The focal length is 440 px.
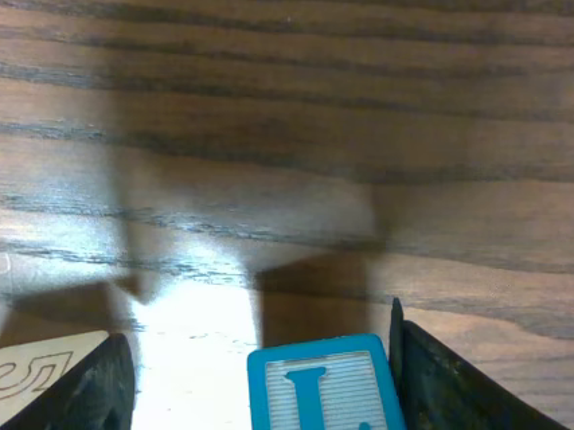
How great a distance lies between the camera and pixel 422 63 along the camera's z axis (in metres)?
0.099

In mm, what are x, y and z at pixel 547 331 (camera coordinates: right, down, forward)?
(74, 33, 130)

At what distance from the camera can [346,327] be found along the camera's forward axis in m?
0.119

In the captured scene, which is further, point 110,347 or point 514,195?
point 514,195

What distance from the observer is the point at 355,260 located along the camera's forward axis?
11.3 centimetres

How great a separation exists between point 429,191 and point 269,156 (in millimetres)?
41

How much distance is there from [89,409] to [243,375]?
59mm

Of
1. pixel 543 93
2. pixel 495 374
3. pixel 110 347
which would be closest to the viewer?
pixel 110 347

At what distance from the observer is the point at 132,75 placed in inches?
3.53

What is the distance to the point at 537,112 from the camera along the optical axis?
107 millimetres

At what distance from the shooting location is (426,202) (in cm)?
11.1

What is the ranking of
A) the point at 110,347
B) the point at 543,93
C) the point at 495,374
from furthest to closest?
the point at 495,374 → the point at 543,93 → the point at 110,347

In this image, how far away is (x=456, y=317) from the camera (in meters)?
0.124

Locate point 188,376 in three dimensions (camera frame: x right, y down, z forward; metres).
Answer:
(-0.027, 0.044, 0.117)

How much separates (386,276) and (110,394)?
72 mm

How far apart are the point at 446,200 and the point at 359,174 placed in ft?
0.079

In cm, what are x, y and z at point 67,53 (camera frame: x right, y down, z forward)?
(-4.5, -3.4, 8.6)

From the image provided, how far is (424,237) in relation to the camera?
114mm

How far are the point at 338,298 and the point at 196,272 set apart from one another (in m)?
0.037

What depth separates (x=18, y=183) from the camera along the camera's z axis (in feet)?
0.305

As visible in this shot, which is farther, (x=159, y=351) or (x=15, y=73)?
(x=159, y=351)

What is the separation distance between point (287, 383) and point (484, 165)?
7.0 centimetres

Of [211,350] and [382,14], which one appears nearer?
[382,14]
